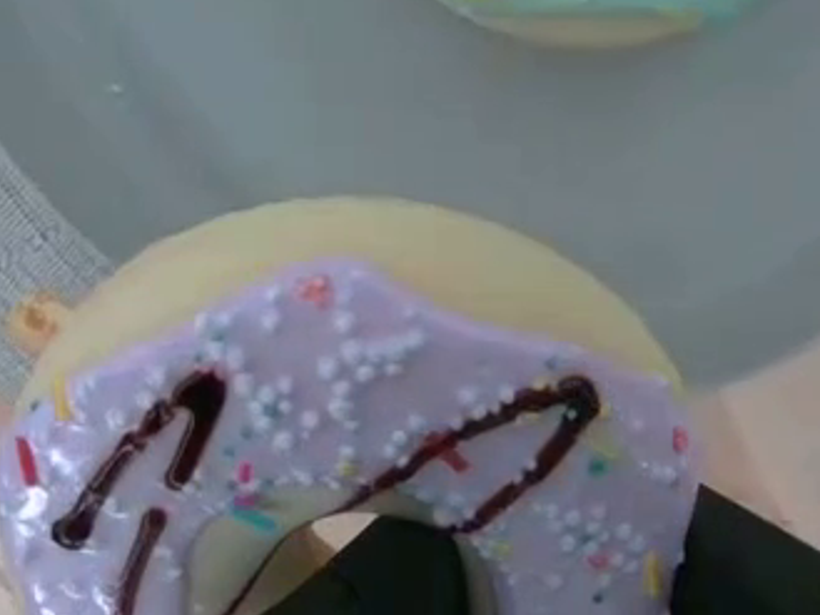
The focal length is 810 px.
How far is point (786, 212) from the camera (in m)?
0.150
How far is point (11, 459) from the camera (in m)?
0.078
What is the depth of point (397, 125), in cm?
15.5
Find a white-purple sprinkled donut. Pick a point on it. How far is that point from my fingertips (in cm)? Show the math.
Where the fingertips would meet: pixel (554, 493), depth ≈ 10.9 cm
White-purple sprinkled donut: pixel (305, 379), depth ≈ 7.4 cm
Forward = object depth - fingertip depth = 7.4 - 10.9 = -3.5 cm
Right of the fingertips ≈ -2.6 cm
Down from the fingertips ≈ -1.6 cm
Distance = sqrt(forward^2 + right^2 + down^2) = sqrt((-3.5)^2 + (-2.6)^2 + (-1.6)^2) = 4.6 cm
